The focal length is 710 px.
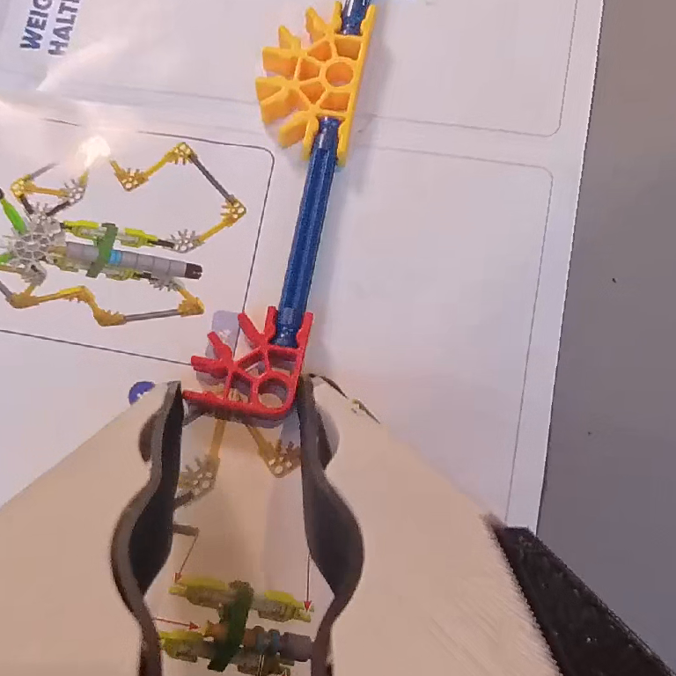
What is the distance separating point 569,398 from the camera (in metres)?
0.156

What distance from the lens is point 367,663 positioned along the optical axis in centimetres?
7.3

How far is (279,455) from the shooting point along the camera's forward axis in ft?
0.490

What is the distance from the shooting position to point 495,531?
9.6cm

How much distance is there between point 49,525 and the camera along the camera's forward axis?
0.291 feet

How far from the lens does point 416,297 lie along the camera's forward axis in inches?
6.45
